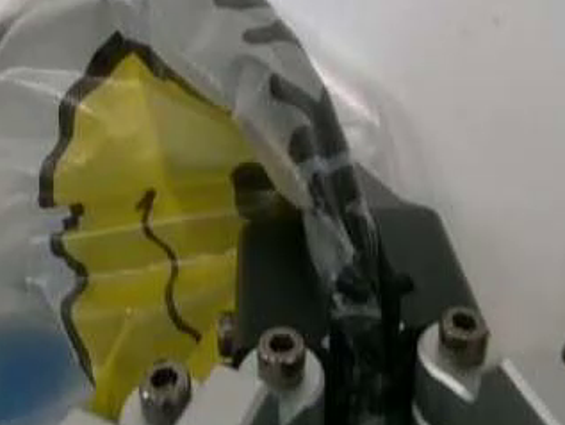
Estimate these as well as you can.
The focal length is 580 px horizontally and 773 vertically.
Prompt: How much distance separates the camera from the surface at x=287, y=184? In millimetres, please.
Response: About 112 millimetres

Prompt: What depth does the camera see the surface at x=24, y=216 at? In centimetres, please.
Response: About 14.2 centimetres

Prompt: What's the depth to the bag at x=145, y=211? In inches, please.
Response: About 5.0 inches

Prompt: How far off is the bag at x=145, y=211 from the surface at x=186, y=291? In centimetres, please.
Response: About 1.6 centimetres

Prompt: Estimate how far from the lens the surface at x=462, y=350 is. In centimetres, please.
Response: About 9.1 centimetres

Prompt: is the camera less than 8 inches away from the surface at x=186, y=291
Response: Yes

